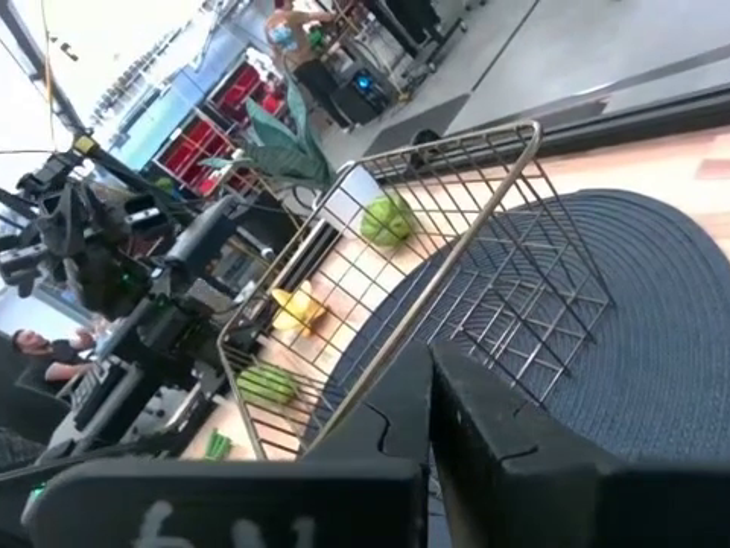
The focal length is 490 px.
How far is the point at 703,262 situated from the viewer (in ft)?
0.872

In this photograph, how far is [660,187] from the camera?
326 millimetres

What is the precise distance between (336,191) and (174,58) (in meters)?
4.118

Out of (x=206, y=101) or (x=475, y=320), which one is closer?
(x=475, y=320)

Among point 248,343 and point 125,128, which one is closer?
point 248,343

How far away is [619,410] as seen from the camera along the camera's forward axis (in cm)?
24.9

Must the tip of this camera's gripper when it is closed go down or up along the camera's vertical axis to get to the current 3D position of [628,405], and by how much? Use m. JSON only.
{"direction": "down", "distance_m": 0.049}

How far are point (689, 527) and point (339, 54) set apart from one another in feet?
16.153

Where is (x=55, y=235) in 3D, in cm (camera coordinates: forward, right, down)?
(53.2, -33.0, -4.1)

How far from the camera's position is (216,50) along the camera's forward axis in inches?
167.26

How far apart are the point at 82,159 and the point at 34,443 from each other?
0.980 m

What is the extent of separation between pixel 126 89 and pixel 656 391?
182.15 inches

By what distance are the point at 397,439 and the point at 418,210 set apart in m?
0.559

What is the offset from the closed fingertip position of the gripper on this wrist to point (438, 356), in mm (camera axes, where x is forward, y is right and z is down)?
(-15, 0, -3)

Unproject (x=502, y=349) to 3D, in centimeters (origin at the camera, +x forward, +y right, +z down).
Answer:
(33.9, 9.6, 5.2)

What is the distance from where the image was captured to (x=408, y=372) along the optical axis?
86mm

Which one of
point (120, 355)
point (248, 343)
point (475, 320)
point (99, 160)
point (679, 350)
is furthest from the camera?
point (99, 160)

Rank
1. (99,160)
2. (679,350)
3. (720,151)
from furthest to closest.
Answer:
(99,160), (720,151), (679,350)

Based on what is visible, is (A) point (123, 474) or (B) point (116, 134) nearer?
(A) point (123, 474)

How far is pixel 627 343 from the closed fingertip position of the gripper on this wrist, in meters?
0.211

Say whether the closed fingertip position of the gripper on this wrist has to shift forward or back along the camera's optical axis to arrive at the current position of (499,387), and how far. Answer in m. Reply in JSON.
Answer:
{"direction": "back", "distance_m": 0.030}

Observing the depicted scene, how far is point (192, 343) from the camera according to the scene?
0.749m

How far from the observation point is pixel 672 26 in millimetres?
2069

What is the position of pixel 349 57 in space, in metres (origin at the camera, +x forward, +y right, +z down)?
(4.543, -0.143, -1.998)

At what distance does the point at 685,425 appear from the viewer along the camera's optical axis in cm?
22.0

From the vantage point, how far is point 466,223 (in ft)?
1.594

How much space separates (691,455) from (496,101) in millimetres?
3144
